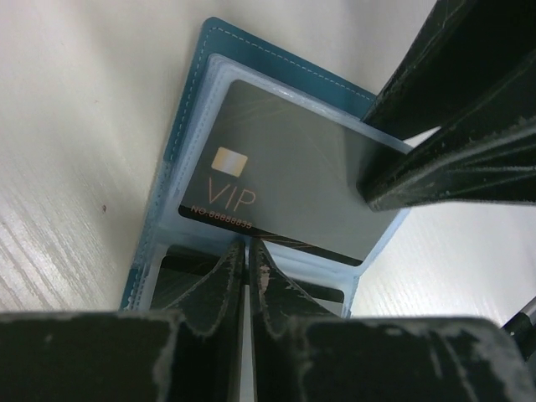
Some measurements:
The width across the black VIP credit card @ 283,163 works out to 0.05 metres.
